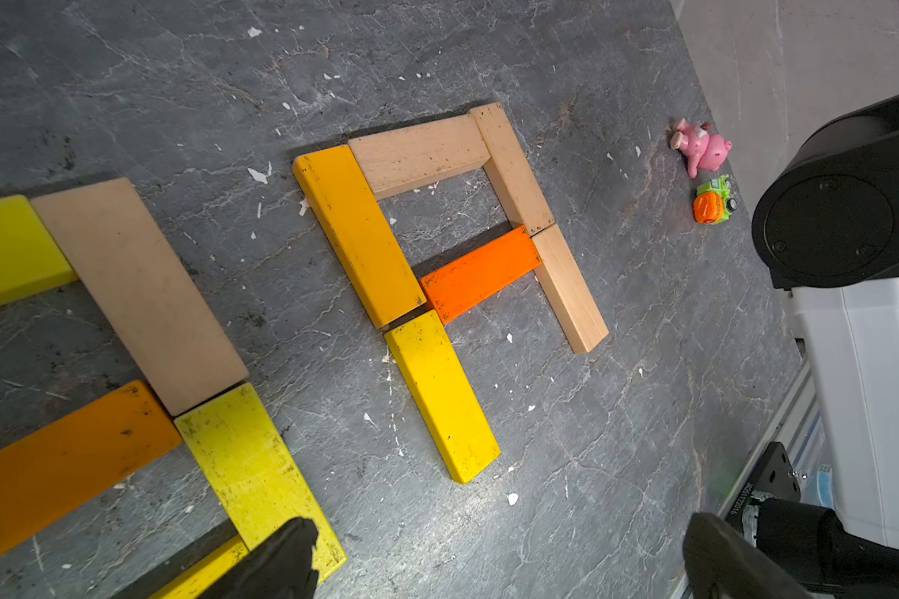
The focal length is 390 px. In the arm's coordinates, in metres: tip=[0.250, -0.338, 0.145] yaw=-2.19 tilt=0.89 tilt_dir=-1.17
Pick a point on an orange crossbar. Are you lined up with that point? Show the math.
Orange crossbar: at (481, 272)
Where the gripper would land, going straight down: (367, 487)
Offset right in the picture ≈ 0.056 m
Offset up in the picture ≈ 0.117 m
Picture right, in the arm's axes = (cos(yaw), sin(yaw)) = (cos(-2.19), sin(-2.19)) = (-0.580, -0.814)
Picture up, in the arm's axes = (-sin(yaw), cos(yaw)) = (0.814, -0.580)
Move = offset right · picture right + offset up · picture up = 0.056 · (-0.580, -0.814) + 0.117 · (0.814, -0.580) = (0.063, -0.113) m
New position = tip + move = (0.250, -0.338) + (0.063, -0.113) = (0.313, -0.451) m
Length of the move = √(0.063² + (-0.113)²) = 0.129 m
Lined up (within 0.02 m)? 0.129 ≥ 0.02, so no
